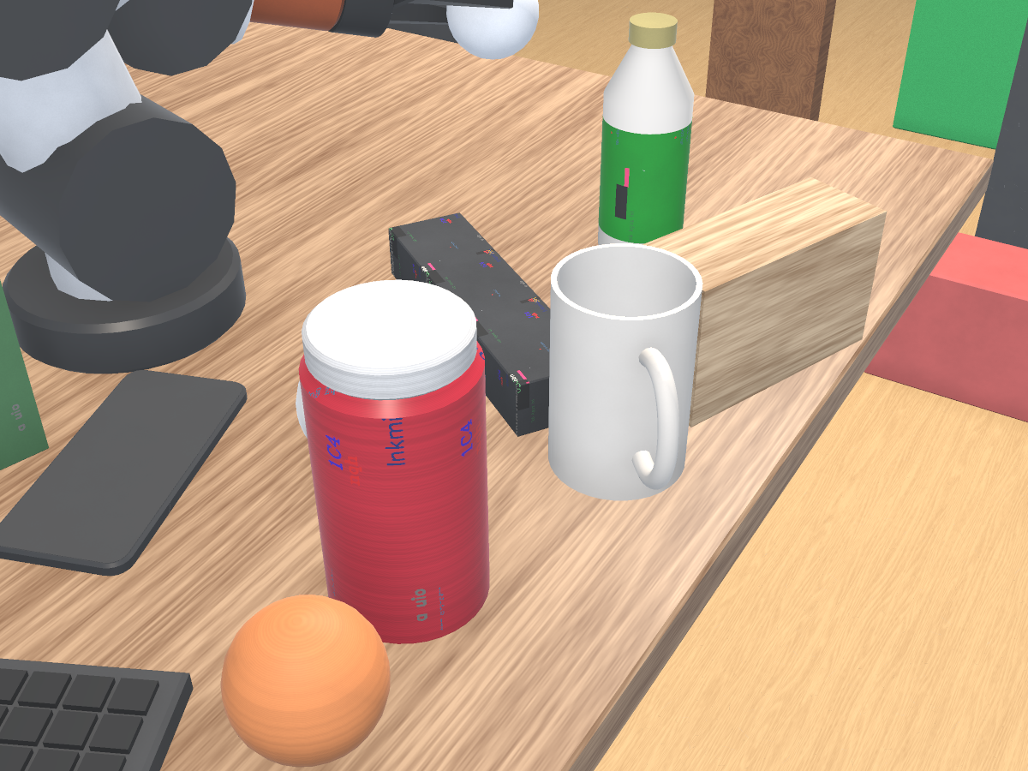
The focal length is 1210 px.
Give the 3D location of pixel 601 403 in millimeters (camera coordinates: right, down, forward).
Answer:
(43, 9, 587)

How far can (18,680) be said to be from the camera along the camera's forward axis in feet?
1.651

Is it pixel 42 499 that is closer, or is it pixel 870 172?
pixel 42 499

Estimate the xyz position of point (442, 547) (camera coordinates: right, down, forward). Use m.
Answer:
(-0.030, 0.068, 0.507)

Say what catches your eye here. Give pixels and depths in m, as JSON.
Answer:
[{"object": "block", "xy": [777, 288], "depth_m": 0.660}, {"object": "phone", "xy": [121, 474], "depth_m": 0.627}]

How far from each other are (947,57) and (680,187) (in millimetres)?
2142

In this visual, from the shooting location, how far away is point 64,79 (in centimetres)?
63.2

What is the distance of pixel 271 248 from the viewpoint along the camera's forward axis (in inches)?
33.09

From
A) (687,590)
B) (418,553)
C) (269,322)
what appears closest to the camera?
(418,553)

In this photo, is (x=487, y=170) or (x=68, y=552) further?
(x=487, y=170)

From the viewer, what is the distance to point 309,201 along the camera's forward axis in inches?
35.41

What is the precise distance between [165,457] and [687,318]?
0.284 m

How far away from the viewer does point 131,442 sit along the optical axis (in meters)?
0.649

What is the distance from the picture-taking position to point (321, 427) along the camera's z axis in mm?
477

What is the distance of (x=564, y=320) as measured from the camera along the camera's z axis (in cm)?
57.6

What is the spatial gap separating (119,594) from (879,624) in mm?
1195

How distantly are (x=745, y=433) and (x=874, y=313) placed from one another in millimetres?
161

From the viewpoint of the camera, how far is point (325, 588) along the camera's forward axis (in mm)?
570
